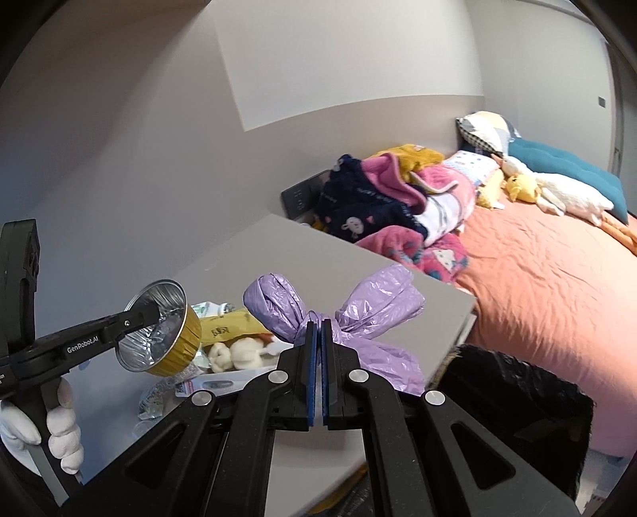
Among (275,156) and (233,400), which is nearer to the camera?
(233,400)

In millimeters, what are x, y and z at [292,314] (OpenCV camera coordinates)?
(-14, 25, 127)

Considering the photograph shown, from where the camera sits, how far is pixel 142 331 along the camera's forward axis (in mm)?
170

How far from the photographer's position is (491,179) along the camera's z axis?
1.000 meters

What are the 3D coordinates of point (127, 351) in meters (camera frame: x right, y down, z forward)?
(-0.162, 0.071, 0.150)

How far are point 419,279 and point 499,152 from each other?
1472 mm

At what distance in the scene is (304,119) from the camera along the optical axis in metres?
0.549

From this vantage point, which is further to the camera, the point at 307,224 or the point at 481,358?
the point at 307,224

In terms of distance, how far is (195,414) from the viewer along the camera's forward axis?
5.7 centimetres

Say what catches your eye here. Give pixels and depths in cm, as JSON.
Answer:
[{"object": "table", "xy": [255, 255], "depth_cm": 47.2}]

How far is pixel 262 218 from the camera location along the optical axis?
0.588 meters

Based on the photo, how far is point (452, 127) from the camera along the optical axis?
1185 mm

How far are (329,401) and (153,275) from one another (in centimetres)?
52.1

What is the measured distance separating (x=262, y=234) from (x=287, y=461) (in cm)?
44.3

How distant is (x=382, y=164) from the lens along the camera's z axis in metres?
0.522

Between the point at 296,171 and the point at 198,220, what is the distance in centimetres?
28.1

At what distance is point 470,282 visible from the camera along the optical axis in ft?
2.076
